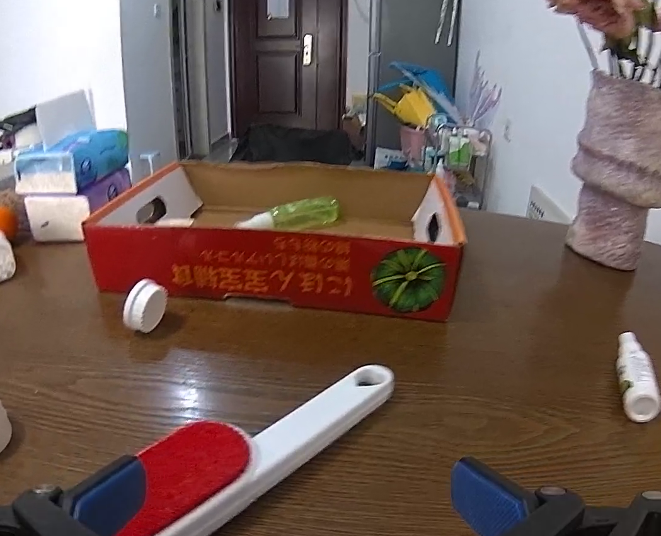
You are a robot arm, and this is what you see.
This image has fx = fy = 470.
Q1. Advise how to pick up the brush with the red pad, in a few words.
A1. Grip it by its white handle

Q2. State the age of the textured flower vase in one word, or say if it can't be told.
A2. Unknown

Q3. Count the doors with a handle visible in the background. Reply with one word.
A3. One

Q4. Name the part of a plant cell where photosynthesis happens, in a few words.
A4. The chloroplast

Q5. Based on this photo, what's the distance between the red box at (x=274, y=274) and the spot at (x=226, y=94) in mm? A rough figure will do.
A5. approx. 4591 mm

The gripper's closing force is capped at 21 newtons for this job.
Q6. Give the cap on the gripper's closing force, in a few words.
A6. 21 newtons

